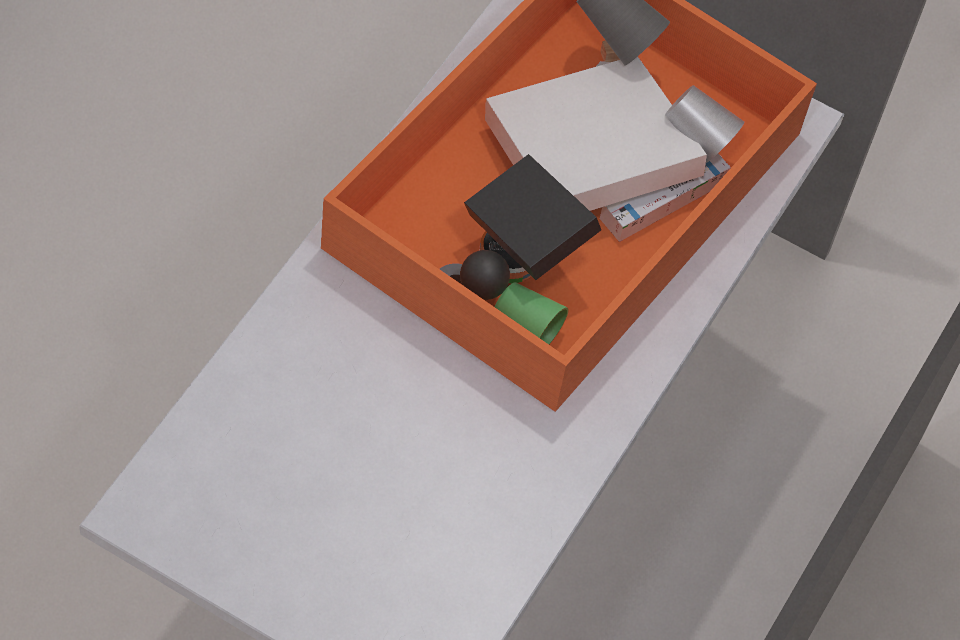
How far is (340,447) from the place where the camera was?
3.085m

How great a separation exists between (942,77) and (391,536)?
1.837m

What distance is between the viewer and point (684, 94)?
329.2 centimetres

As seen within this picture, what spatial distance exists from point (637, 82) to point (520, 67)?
187mm

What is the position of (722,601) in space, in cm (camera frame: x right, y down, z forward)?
(38.8, 45.0, 379.6)

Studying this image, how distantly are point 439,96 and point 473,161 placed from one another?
0.420ft

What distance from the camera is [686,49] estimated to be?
11.261 ft

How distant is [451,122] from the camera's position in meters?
3.359

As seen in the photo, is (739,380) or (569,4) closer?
(569,4)

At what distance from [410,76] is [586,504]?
142.5 cm

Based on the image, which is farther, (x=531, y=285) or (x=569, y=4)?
(x=569, y=4)

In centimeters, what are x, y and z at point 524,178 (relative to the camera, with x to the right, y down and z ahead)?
(6.0, -19.0, 318.8)

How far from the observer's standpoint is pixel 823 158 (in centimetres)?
395.9

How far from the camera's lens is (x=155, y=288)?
401.2cm

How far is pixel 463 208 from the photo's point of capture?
3.297m

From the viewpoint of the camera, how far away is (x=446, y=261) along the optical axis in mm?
3248

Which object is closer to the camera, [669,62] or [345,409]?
[345,409]
